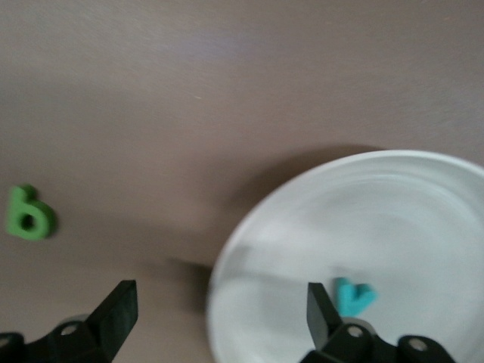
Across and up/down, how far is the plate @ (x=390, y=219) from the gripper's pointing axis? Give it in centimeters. 10.0 right / 3.6 up
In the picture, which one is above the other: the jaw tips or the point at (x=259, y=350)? the jaw tips
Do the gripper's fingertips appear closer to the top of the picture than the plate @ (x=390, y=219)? no
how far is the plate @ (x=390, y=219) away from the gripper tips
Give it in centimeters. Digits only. 10.7
